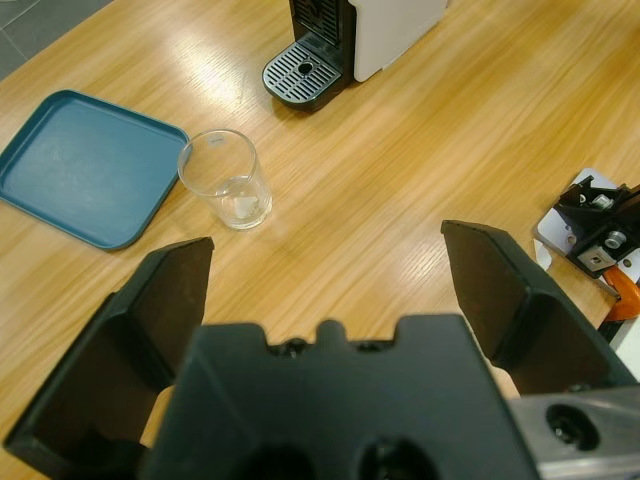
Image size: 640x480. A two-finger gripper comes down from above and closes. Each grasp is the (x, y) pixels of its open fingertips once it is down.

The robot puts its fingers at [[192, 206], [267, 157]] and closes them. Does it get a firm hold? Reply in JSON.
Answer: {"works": true}

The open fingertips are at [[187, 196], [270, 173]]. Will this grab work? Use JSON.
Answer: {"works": true}

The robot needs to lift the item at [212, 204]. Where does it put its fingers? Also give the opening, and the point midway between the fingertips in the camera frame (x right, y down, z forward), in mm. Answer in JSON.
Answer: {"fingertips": [[187, 198], [264, 153]], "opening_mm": 90, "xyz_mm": [-102, -85, 302]}

